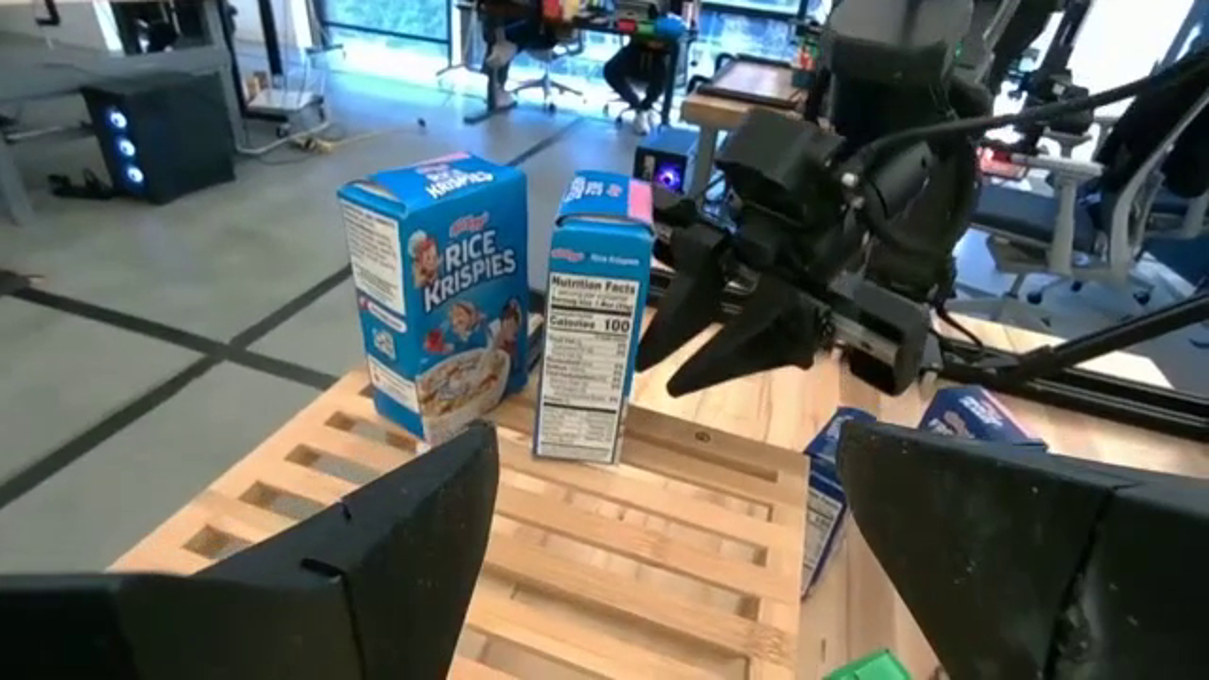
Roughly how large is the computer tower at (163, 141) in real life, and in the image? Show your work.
Actual size ≈ 51.7 cm
Opposite edges: (148, 76), (177, 197)
Apparent size = sqrt((177 - 148)^2 + (197 - 76)^2) = 124 px
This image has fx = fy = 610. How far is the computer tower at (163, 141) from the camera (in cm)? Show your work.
Distance = focal length * actual size / apparent size = 610 * 51.7 / 124 = 254.3 cm
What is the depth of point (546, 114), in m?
4.390
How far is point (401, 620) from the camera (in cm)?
7.0
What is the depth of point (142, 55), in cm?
286.7
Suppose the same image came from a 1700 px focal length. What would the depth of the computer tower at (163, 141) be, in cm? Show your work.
Distance = focal length * actual size / apparent size = 1700 * 51.7 / 124 = 708.8 cm
